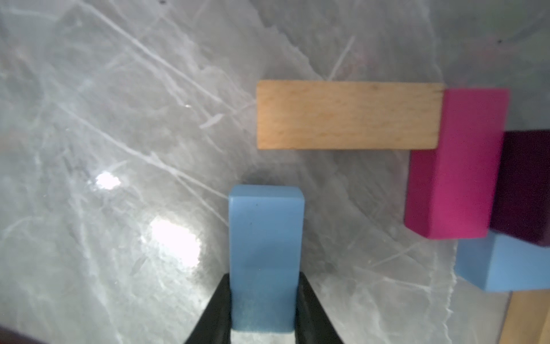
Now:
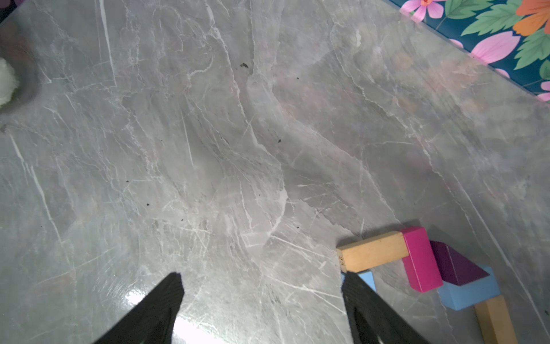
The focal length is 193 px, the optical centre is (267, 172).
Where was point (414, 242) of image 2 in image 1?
[463, 122]
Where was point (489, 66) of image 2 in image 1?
out of view
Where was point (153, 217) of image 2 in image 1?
out of view
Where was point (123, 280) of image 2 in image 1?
out of view
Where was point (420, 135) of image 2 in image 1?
out of view
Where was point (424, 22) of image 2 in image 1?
out of view
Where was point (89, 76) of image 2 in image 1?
out of view
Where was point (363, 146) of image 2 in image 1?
out of view
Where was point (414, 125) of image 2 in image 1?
out of view
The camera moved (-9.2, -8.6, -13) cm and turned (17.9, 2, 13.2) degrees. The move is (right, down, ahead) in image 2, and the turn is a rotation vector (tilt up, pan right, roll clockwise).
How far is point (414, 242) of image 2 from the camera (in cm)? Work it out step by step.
Match in image 1: (463, 122)
Lens distortion: small
With the camera's turn undone = (463, 122) rotated by (-17.9, -2, -13.2) degrees = (430, 145)
Disparity in y = 145 - 242 = -97 px
Pixels from centre = 145 - 172 = -27 px
Depth = (focal length × move down - pixels from centre × move ahead) / disparity = (193 × (-8.6) - (-27) × (-13)) / (-97) = (-1659.8 - 351) / (-97) = -2010.8 / (-97) = 20.7 cm
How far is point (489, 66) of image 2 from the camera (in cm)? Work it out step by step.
Match in image 1: out of view, so can't triangulate
Depth ≈ 29.1 cm
